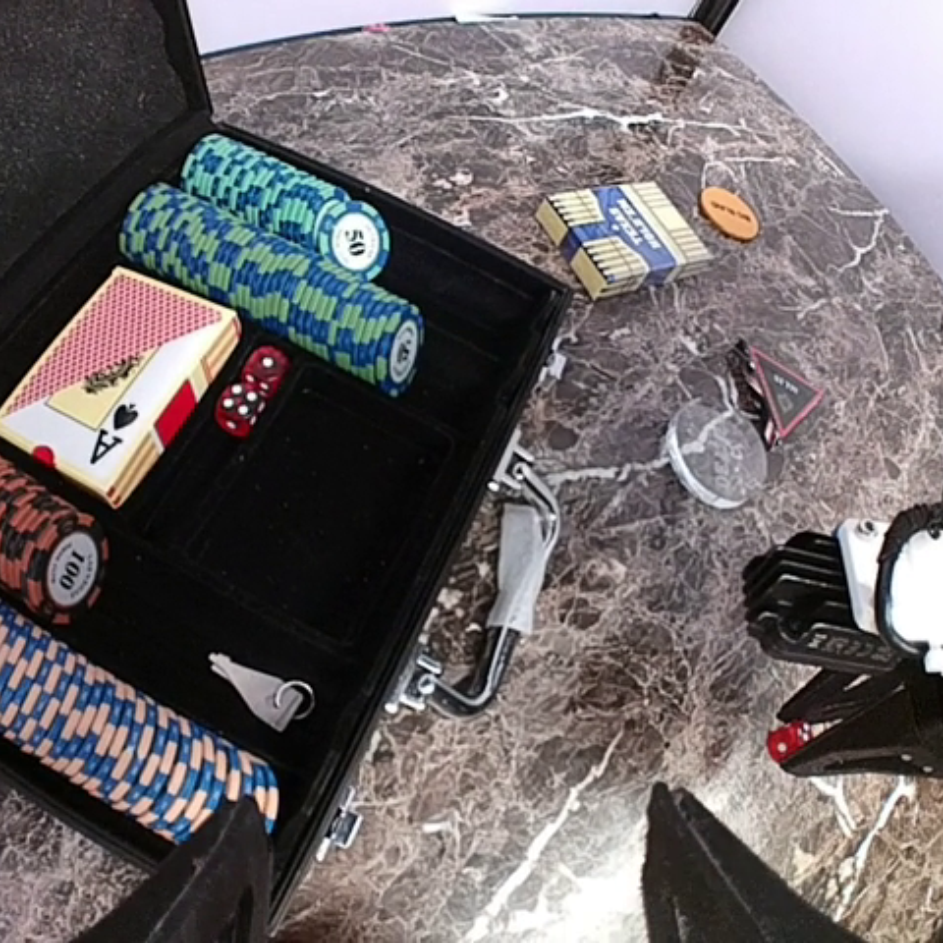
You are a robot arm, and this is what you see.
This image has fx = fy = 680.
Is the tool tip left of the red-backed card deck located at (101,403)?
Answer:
No
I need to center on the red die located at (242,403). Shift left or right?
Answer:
Left
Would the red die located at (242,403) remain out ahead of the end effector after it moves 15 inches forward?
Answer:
No
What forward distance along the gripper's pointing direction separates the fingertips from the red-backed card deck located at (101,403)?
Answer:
~16.0 centimetres
